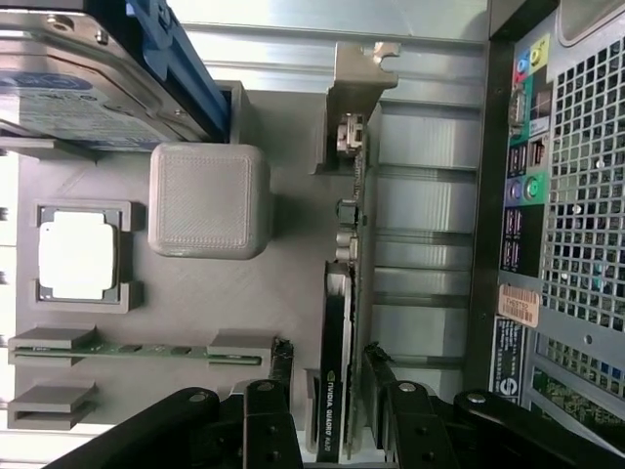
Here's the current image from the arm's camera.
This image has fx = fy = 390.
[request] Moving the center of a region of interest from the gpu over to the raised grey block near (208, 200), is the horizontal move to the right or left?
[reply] left
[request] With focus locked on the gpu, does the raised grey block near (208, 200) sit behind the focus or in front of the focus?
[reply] in front of the focus
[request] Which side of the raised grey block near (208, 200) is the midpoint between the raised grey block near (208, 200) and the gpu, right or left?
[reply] right
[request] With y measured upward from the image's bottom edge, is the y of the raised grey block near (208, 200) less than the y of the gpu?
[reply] no
